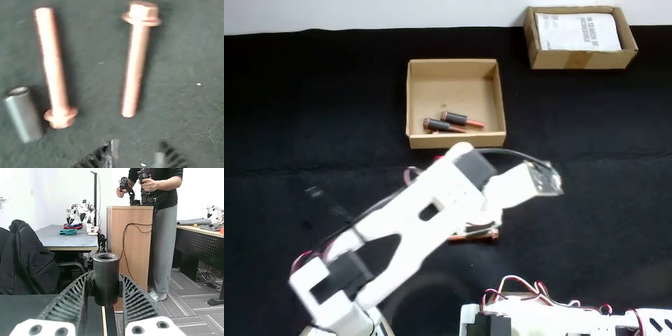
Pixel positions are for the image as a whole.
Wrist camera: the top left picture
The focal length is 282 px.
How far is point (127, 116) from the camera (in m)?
0.191
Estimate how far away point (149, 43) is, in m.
0.170
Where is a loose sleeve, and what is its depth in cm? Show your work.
Pixel: (25, 115)
Opposite edges: (13, 88), (33, 141)
Apparent span = √((33 - 13)² + (141 - 88)²) = 57 px
Physical span ≈ 3.9 cm
Depth = focal length × physical span / apparent span = 282 × 3.9 / 57 = 19.3 cm
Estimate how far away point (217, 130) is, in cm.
19.7
